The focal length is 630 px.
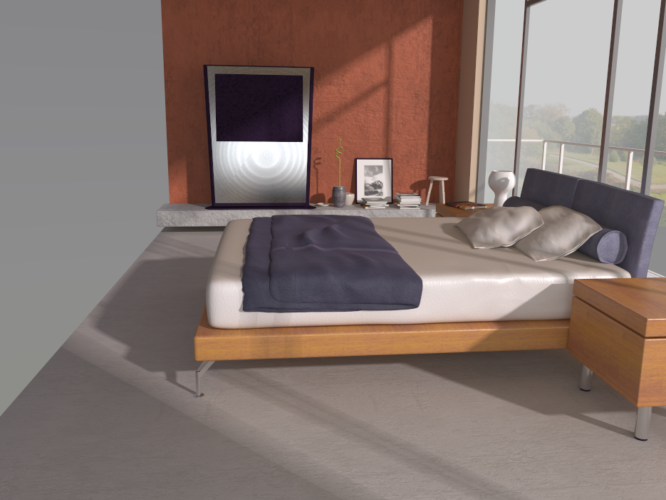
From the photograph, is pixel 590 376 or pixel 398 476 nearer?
pixel 398 476

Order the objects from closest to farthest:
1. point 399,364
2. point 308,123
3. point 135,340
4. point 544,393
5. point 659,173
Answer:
point 544,393 → point 399,364 → point 135,340 → point 308,123 → point 659,173

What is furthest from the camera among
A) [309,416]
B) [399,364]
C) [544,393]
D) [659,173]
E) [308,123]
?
[659,173]

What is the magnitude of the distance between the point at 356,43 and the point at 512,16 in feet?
58.9

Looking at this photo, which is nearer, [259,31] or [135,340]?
[135,340]

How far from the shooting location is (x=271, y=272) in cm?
312

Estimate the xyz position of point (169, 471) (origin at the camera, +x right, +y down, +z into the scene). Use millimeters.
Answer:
(-634, 854, 2469)

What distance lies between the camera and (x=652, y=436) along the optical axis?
274 centimetres

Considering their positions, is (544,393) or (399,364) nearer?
(544,393)

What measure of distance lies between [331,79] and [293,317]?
491cm

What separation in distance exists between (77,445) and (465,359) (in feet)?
6.72

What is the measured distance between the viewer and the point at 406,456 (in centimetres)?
258

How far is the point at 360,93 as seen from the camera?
7519 millimetres

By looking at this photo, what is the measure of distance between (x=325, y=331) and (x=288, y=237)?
94 centimetres

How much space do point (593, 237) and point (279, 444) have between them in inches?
81.8

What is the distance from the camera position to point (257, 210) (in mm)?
7142

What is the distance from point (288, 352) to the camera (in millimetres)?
3106

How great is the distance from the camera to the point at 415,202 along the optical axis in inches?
288

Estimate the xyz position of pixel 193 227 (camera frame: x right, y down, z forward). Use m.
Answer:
(-1.66, -0.27, 7.56)

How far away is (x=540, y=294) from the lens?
325cm

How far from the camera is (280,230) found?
13.8ft

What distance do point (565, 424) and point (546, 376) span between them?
0.54m

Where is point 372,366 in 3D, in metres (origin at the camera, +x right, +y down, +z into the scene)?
(0.22, 0.64, 3.49)
